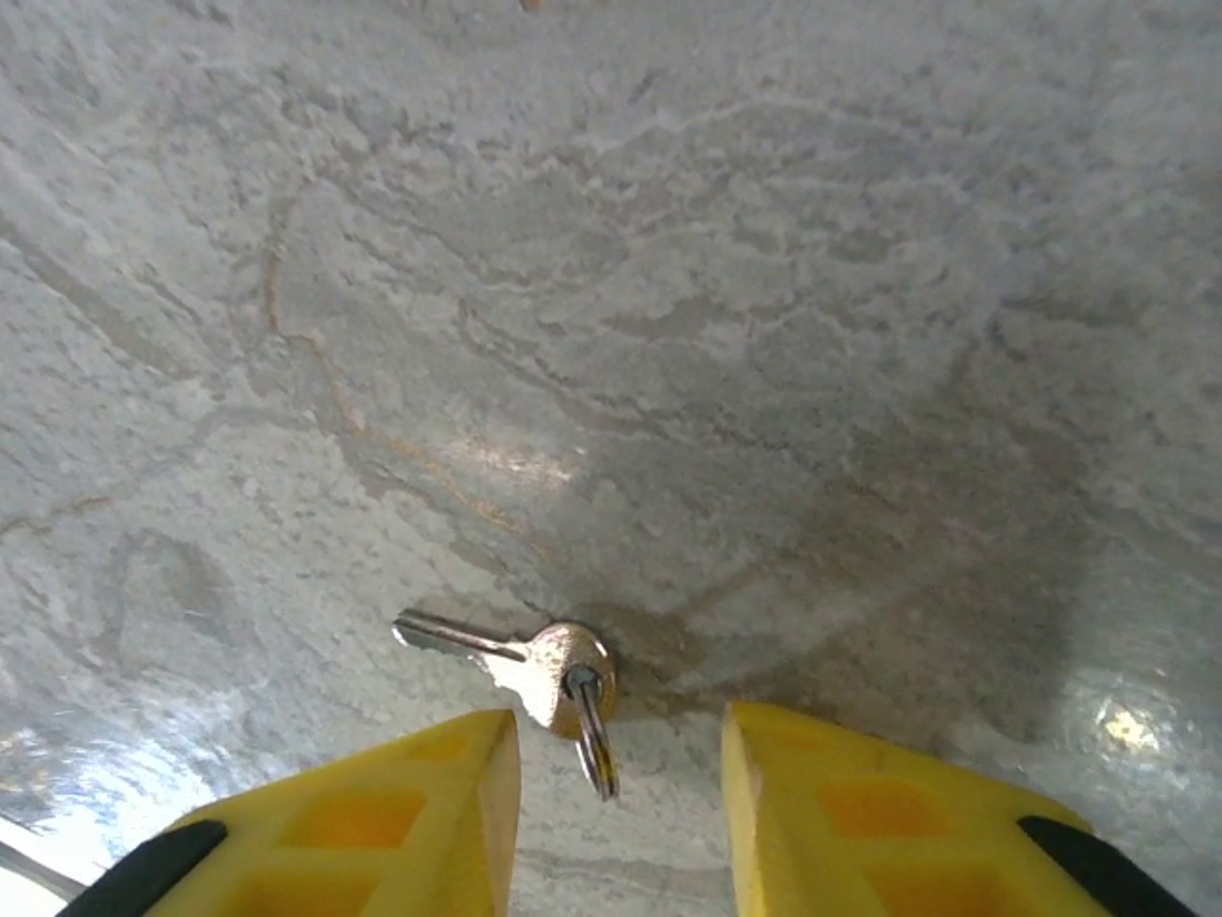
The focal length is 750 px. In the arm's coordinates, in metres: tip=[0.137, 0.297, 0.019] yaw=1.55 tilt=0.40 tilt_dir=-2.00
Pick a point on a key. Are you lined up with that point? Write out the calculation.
Key: at (512, 656)
Spot straight below the gripper: (636, 716)
Offset right in the image ~ -0.017 m
Offset up in the image ~ 0.007 m
Image right, in the arm's axes = (cos(yaw), sin(yaw)) = (cos(1.55), sin(1.55)) = (0.021, 1.000)
Image up, in the arm's axes = (-sin(yaw), cos(yaw)) = (-1.000, 0.021)
Move = offset right * image right + offset up * image up = -0.017 * (0.021, 1.000) + 0.007 * (-1.000, 0.021) = (-0.007, -0.017) m
New position = tip + move = (0.137, 0.297) + (-0.007, -0.017) = (0.130, 0.280) m
Length of the move = sqrt((-0.007)**2 + (-0.017)**2) = 0.018 m
Lined up (within 0.02 m)? 0.018 < 0.02, so yes
